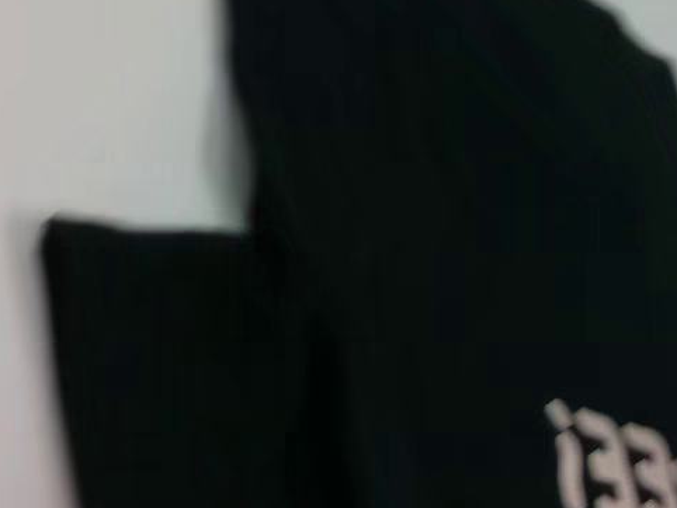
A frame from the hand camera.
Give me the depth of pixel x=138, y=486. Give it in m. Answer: That's 0.238 metres.
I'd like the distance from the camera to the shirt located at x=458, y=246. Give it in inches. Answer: Depth: 15.5 inches.
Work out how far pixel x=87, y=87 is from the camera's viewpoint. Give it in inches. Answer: The depth is 11.6 inches.
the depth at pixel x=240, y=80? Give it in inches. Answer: It's roughly 13.6 inches from the lens.
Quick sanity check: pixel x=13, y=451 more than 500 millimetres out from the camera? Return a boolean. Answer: False
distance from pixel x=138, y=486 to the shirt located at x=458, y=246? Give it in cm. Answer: 20.2 centimetres or so.
